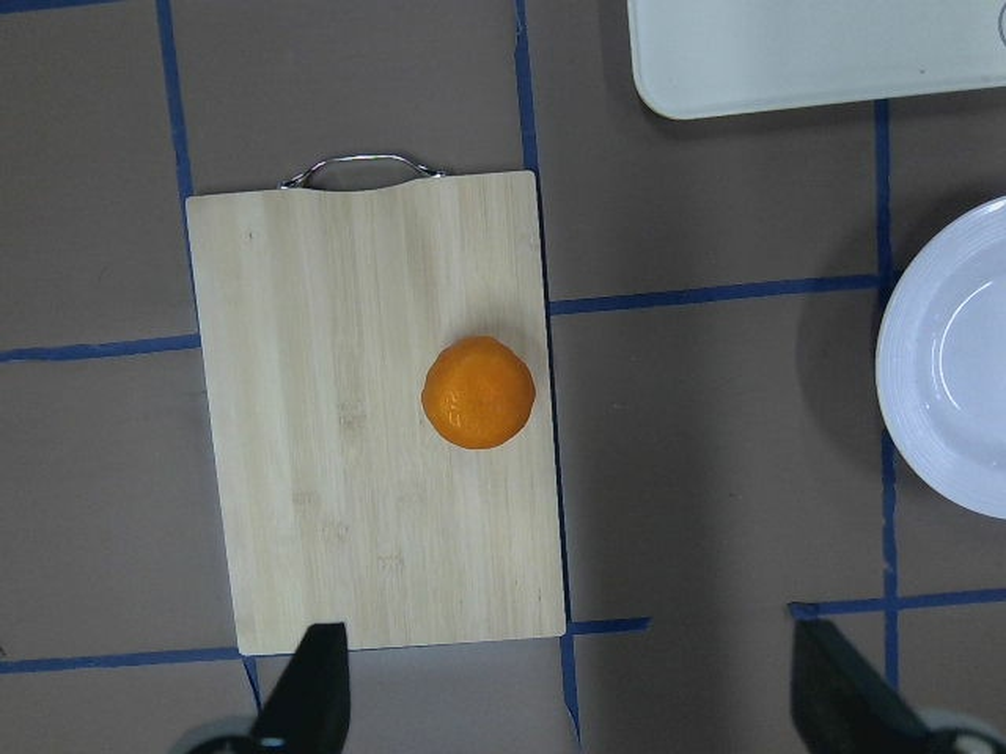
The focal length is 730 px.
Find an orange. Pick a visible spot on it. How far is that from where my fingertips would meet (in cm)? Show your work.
Where the fingertips would meet: at (563, 641), depth: about 16.0 cm
Orange: at (480, 385), depth: about 44.5 cm
Ahead = object depth - fingertip depth = 44.5 - 16.0 = 28.5 cm
Right of the fingertips: about -2.9 cm
Down from the fingertips: about -5.4 cm
Distance = sqrt(ahead^2 + right^2 + down^2) = sqrt(28.5^2 + (-2.9)^2 + (-5.4)^2) = 29.2 cm
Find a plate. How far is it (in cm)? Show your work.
Position in the image: (940, 346)
Opposite edges: (940, 233), (940, 492)
Apparent size = 492 - 233 = 259 px
Actual size: about 17.6 cm
Depth = focal length * actual size / apparent size = 730 * 17.6 / 259 = 49.6 cm
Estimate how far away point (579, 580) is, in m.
0.540
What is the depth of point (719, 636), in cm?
54.4
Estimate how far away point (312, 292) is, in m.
0.509
